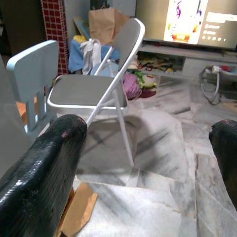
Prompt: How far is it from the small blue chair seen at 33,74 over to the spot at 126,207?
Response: 69 cm

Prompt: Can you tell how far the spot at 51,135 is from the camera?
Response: 8 cm

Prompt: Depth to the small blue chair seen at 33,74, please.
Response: 80 cm

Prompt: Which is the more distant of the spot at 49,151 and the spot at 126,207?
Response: the spot at 126,207

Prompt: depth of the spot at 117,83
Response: 81 cm

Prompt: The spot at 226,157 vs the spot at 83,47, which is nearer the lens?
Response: the spot at 226,157

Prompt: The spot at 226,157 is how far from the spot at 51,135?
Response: 7 cm

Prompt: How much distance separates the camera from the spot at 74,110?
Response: 87 cm

